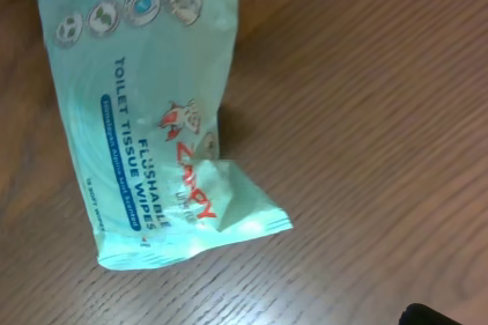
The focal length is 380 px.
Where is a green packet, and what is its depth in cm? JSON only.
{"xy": [139, 46], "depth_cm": 12.1}
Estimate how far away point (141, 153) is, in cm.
12.5
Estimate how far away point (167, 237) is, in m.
0.137
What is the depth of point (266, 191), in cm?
17.8
